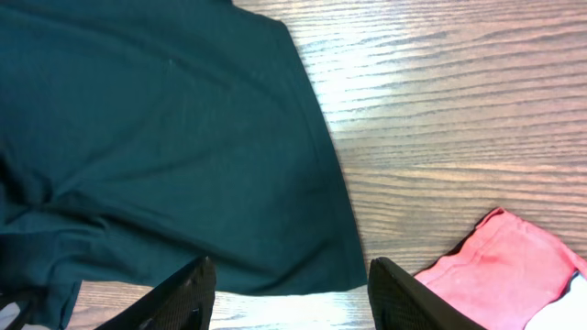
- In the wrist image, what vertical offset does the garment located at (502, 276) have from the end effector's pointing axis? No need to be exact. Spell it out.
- down: fourteen centimetres
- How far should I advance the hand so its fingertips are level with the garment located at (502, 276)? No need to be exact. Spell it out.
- fourteen centimetres
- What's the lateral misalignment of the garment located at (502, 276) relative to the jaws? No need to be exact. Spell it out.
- right: twenty centimetres
